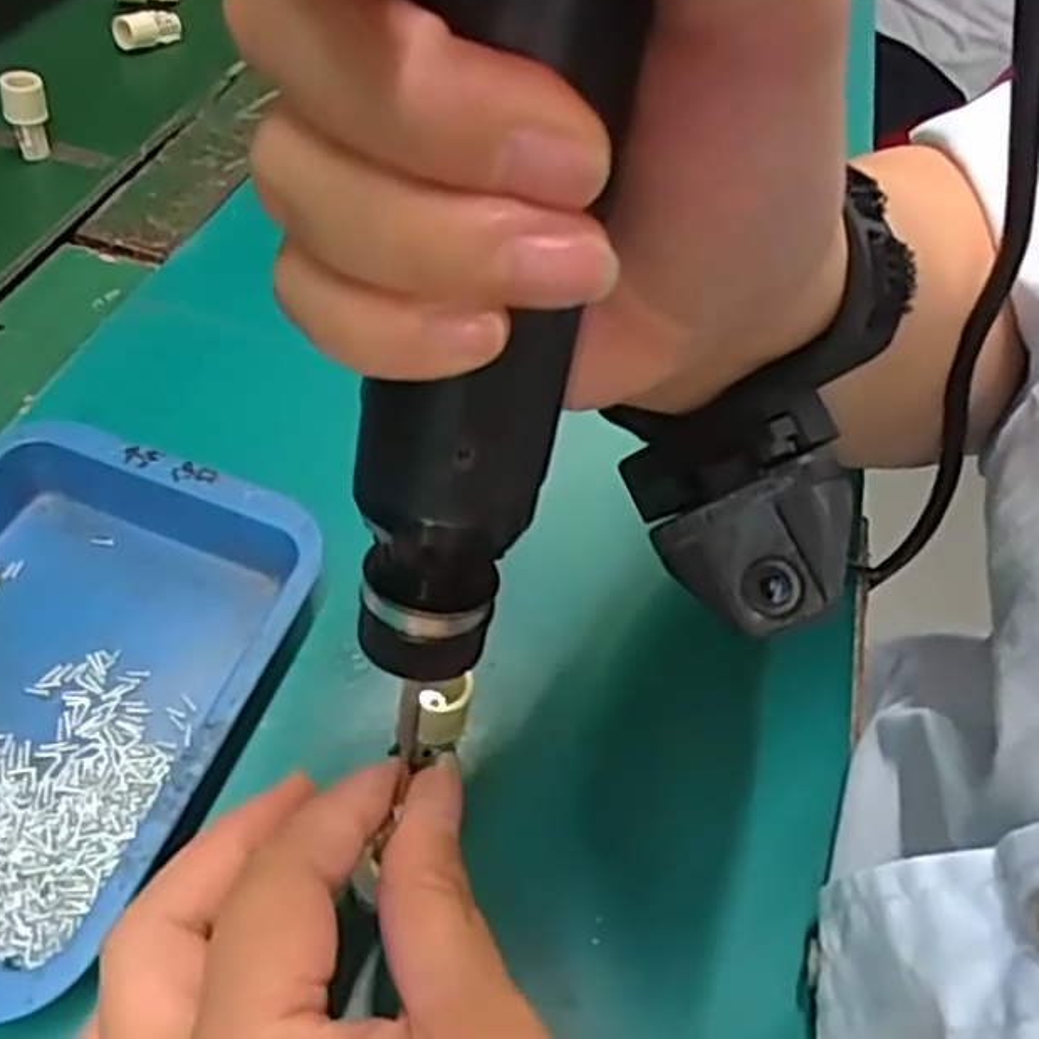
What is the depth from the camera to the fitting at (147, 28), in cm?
58.7
